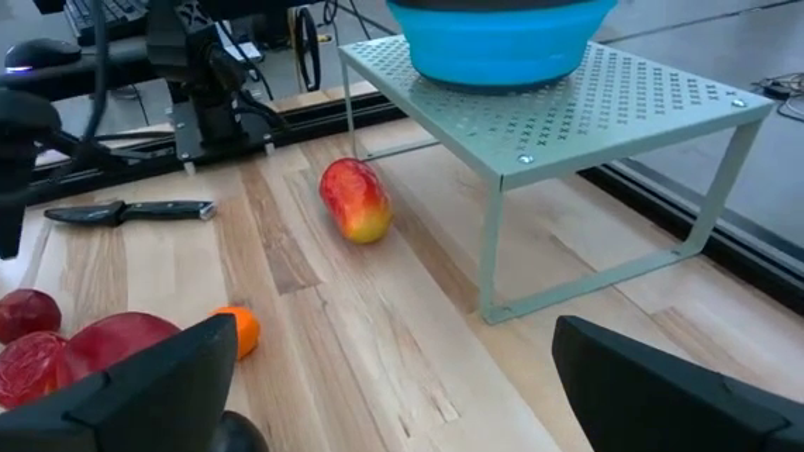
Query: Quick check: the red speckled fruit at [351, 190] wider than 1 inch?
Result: Yep.
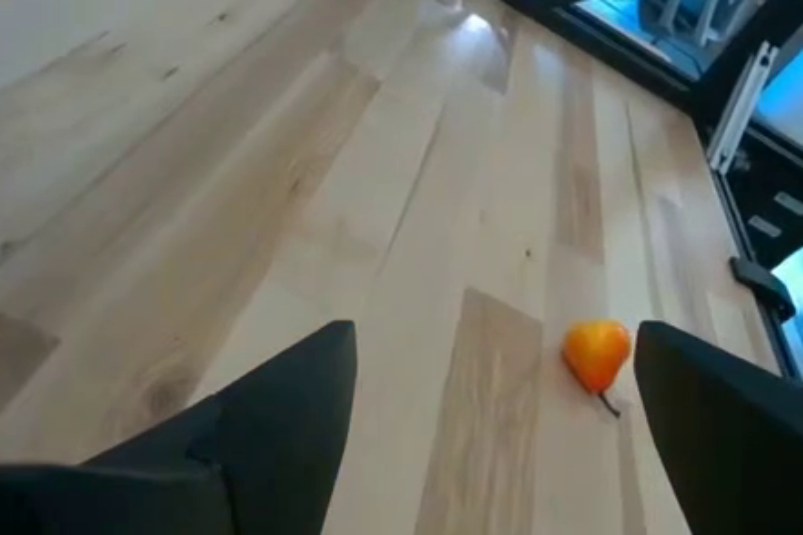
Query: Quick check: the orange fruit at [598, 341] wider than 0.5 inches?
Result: Yep.
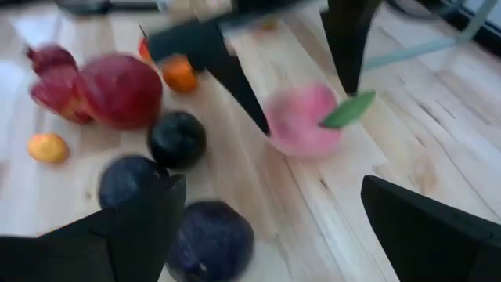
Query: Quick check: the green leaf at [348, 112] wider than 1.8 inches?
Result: Nope.
